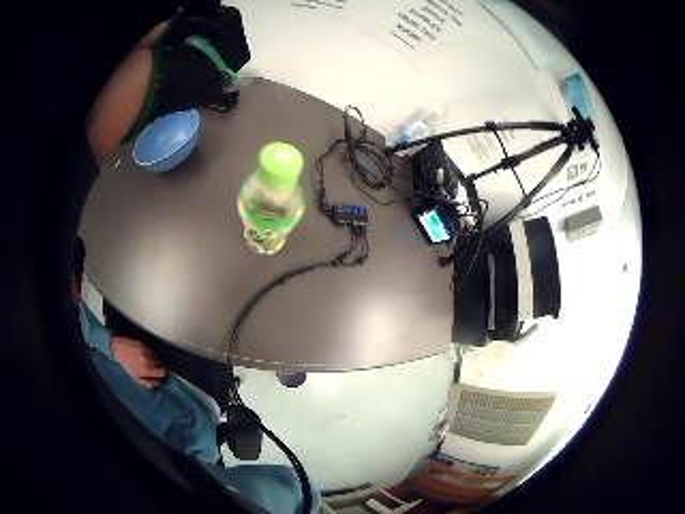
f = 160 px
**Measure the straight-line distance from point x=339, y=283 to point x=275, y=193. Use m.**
approx. 0.244 m

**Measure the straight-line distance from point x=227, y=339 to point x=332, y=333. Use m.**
approx. 0.194 m

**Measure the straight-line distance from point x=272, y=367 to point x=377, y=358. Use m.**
approx. 0.232 m

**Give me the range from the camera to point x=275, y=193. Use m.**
approx. 0.114 m

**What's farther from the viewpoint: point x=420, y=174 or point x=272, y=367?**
point x=420, y=174

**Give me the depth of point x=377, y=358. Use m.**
approx. 0.328 m

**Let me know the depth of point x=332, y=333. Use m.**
approx. 0.296 m

